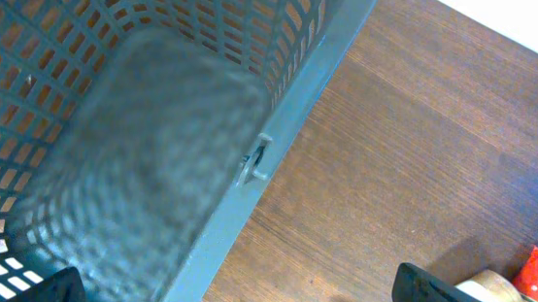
Q1. How much farther forward along the gripper's axis is the basket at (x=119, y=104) than the fingertips?
A1. about 0.350 meters

Q2. How far must I translate sideways so my jaws align with the basket?
A2. left by 0.164 meters

